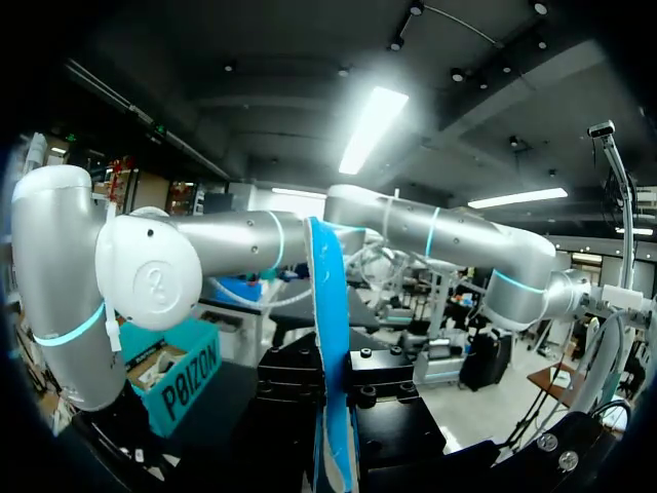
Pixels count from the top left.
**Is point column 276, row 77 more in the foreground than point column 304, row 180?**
Yes.

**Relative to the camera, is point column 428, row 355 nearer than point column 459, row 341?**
Yes.

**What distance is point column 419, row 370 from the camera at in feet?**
5.3 ft.

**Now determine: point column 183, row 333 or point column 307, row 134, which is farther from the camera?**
Point column 307, row 134.

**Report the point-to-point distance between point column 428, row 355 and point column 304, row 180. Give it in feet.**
14.2 ft.

